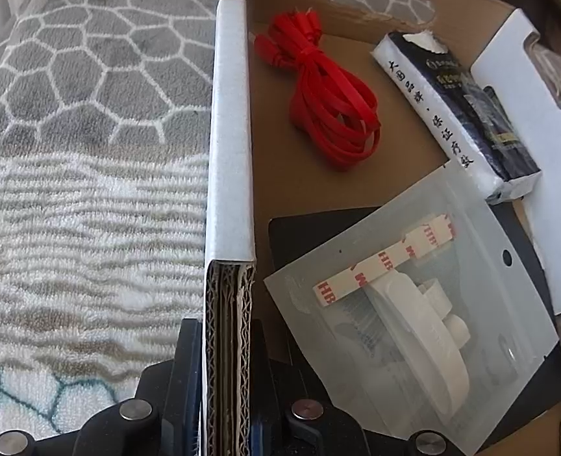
In this picture, how far from the camera is point (73, 126)?
5.9 inches

What distance separates point (472, 231) from the camera?
6.1 inches

Which is nearest the camera out of point (353, 26) and point (193, 401)?
point (193, 401)

Can you tell how far point (326, 318) is from the camera?
4.5 inches

Say the depth of point (0, 364).
4.1 inches

